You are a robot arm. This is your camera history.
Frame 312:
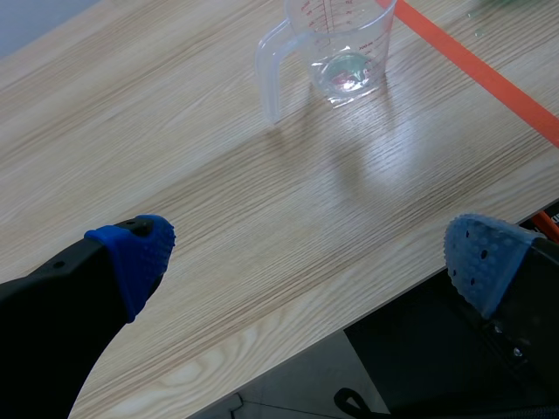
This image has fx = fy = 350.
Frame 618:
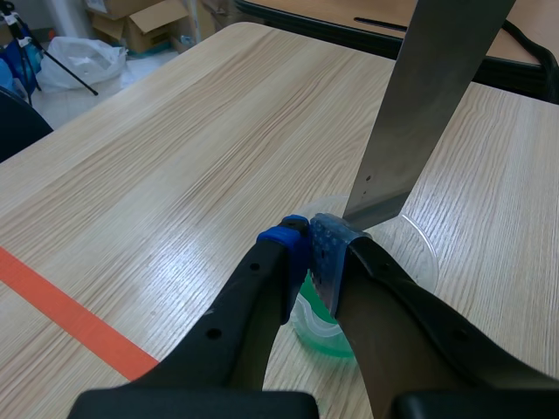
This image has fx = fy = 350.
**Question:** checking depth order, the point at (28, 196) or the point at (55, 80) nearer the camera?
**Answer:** Looks like the point at (28, 196).

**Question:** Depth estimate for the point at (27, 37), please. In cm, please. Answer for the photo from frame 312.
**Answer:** Its depth is about 67.5 centimeters.

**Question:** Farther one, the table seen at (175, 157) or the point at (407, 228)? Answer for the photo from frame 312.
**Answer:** The table seen at (175, 157) is deeper.

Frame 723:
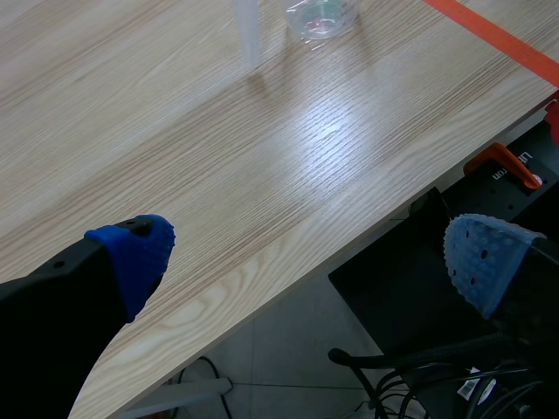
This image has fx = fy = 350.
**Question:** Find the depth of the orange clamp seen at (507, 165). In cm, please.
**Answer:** Close to 47.1 centimeters.

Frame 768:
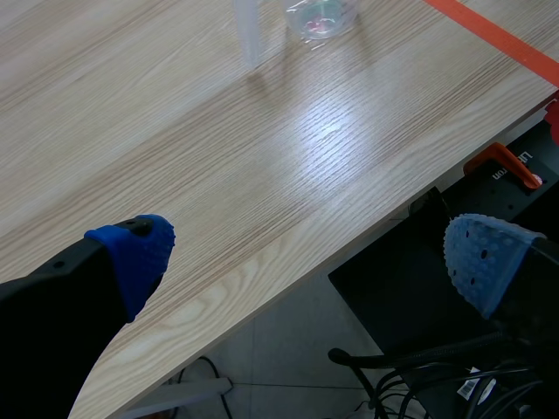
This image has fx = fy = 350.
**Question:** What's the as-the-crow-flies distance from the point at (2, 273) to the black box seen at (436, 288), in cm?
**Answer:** approx 48.0 centimeters

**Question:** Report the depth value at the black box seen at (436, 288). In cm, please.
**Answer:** The camera is 44.9 centimeters from the black box seen at (436, 288).

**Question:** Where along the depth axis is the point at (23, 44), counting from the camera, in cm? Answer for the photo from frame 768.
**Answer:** Around 43.6 centimeters.

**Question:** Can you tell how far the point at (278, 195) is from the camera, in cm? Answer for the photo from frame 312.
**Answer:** Its depth is about 31.1 centimeters.

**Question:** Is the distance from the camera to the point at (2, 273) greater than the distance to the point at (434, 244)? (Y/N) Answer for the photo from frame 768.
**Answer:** N

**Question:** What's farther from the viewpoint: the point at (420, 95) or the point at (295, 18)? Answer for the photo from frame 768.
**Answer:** It would be the point at (295, 18).

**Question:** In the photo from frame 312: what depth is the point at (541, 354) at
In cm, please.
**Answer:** Looks like 7.5 centimeters.

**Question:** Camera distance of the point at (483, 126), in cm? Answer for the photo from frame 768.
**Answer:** Around 27.3 centimeters.

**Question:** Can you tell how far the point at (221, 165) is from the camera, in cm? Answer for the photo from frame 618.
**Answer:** 36.6 centimeters, roughly.

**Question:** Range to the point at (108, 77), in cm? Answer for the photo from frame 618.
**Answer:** Close to 185.4 centimeters.

